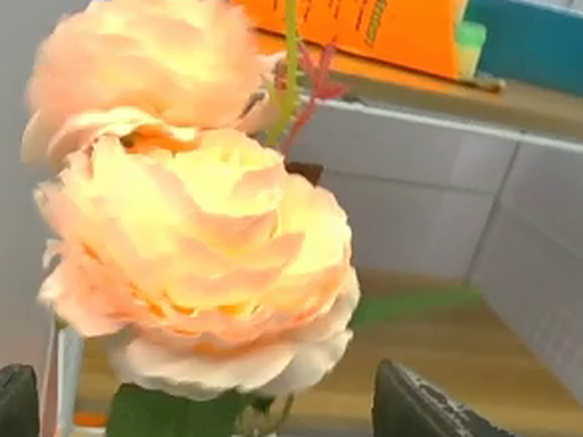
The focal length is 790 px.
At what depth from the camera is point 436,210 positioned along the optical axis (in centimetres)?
58.4

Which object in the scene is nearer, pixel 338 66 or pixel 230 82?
pixel 230 82

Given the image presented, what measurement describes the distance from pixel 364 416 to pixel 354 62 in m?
0.17

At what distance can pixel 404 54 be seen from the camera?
1.201 ft

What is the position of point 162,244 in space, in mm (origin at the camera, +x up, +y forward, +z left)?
(-6, 165, 27)

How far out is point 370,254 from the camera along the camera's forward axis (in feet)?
1.92

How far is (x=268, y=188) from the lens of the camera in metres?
0.18

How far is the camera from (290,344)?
169mm

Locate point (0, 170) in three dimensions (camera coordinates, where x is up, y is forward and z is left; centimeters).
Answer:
(3.0, 48.4, 18.3)

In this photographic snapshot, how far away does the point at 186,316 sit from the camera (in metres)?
0.16

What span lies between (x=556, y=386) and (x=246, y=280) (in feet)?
1.18

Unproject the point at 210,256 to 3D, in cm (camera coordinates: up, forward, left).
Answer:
(-0.8, 16.6, 1.7)

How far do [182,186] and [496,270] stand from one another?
445 millimetres

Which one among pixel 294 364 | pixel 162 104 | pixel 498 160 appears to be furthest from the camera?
pixel 498 160

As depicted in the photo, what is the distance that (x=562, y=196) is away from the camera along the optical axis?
1.902ft

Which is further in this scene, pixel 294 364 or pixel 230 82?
pixel 230 82

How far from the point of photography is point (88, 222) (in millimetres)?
166

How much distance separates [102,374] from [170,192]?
0.23m

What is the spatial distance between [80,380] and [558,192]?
0.38 meters

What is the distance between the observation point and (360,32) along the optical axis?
0.37 metres

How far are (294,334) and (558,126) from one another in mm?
221

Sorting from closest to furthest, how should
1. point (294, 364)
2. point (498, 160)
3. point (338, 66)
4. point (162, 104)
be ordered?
point (294, 364) < point (162, 104) < point (338, 66) < point (498, 160)
